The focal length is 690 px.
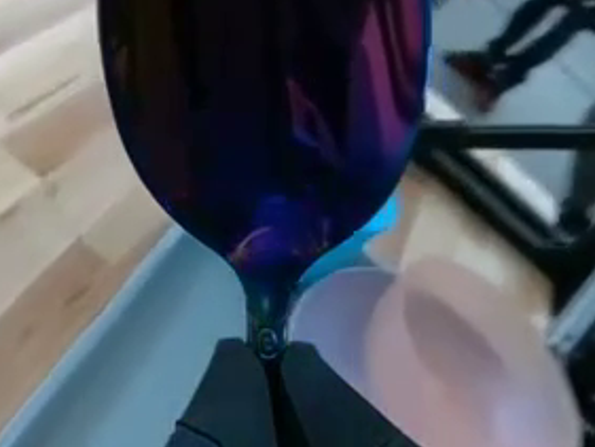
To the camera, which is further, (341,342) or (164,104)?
(341,342)

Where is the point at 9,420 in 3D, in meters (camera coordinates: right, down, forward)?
(-0.147, 0.100, 0.331)

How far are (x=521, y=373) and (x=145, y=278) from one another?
1.069ft

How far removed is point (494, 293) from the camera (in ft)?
1.928

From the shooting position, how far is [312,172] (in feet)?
0.327

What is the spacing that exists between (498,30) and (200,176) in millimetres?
2693

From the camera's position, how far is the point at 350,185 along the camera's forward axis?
0.330 feet

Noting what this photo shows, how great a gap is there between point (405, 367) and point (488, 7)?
7.663 feet

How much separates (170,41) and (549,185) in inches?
33.35

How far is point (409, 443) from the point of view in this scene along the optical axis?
2.86 inches

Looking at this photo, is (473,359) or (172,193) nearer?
(172,193)

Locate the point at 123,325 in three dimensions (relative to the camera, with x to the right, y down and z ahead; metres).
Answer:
(-0.103, 0.060, 0.396)

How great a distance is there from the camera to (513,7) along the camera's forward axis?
251.7cm

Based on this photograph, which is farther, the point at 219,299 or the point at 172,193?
the point at 219,299

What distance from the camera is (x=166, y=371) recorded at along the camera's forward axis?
40.5 centimetres

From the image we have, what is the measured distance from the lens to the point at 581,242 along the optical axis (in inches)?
31.11

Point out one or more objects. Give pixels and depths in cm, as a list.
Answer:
- spoon (261, 66): 9.5 cm

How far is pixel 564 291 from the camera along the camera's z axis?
806 millimetres
